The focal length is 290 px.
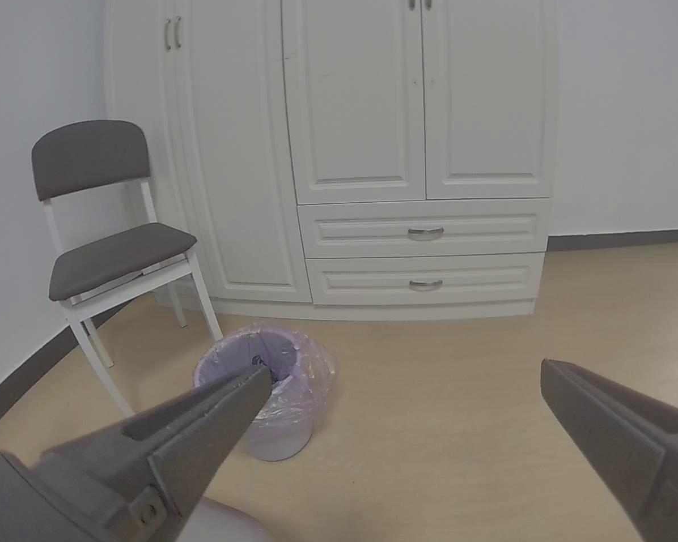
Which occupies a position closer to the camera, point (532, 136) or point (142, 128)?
point (532, 136)

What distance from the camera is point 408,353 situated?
902mm

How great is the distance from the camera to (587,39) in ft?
2.545

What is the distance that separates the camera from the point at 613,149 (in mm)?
983

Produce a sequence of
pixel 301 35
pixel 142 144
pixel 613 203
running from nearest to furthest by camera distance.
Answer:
pixel 301 35
pixel 142 144
pixel 613 203

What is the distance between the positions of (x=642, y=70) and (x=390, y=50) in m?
1.409

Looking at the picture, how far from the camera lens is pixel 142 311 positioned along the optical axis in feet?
4.239

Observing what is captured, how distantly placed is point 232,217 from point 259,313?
0.389 metres

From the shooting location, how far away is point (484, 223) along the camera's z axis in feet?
2.642

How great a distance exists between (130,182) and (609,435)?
137.7cm

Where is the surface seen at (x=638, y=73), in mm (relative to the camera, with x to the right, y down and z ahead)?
(1448, -936, 752)

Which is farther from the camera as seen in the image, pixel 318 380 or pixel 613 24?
pixel 613 24

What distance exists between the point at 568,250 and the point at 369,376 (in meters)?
1.300

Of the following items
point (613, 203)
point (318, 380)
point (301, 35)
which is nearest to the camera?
point (318, 380)

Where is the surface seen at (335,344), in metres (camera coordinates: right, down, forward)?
(-0.016, 0.245, 0.998)

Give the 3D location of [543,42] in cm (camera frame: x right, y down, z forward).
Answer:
(53.6, -61.3, 51.7)

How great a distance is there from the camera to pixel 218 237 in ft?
3.427

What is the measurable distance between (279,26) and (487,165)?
0.733 m

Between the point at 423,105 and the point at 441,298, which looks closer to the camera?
the point at 423,105

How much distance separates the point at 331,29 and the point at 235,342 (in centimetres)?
84.5

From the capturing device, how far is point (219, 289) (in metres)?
1.160

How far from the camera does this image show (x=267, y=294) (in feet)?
3.652

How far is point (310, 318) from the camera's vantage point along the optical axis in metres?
1.125
